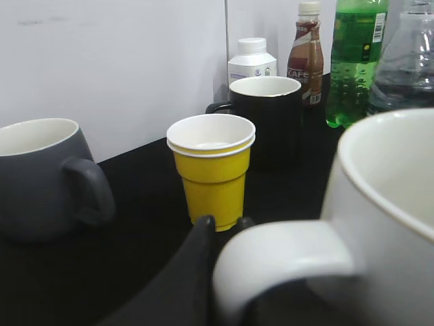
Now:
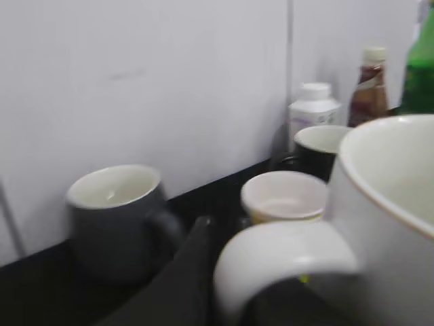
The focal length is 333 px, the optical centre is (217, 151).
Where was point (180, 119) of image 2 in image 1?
[109, 74]
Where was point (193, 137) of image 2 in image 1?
[125, 94]
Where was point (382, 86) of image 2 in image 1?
[317, 41]
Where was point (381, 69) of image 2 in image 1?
[316, 24]
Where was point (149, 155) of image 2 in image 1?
[75, 112]
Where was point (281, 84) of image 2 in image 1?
[218, 40]
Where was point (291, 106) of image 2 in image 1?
[229, 62]
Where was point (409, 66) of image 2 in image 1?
[338, 14]
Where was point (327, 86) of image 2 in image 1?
[262, 41]
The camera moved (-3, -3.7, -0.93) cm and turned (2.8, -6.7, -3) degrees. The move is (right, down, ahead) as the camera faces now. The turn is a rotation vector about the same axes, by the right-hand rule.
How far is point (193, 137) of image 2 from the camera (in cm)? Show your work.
Same point in image 1: (125, 94)
Lens distortion: small
Corrected for the turn = (125, 94) rotated by (-2.8, 6.7, 3) degrees = (169, 108)
Parallax in y = 108 − 137 = -29 px
Pixels from centre = 108 − 151 = -43 px
Depth = (focal length × move down − pixels from centre × move ahead) / parallax = (333 × (-3.7) − (-43) × (-0.93)) / (-29) = (-1232.1 − 39.99) / (-29) = -1272.09 / (-29) = 43.9 cm
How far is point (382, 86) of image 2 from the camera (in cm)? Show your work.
Same point in image 1: (317, 41)
Lens distortion: small
Corrected for the turn = (317, 41) rotated by (-2.8, 6.7, 3) degrees = (365, 61)
Parallax in y = 61 − 86 = -25 px
Pixels from centre = 61 − 151 = -90 px
Depth = (focal length × move down − pixels from centre × move ahead) / parallax = (333 × (-3.7) − (-90) × (-0.93)) / (-25) = (-1232.1 − 83.7) / (-25) = -1315.8 / (-25) = 52.6 cm
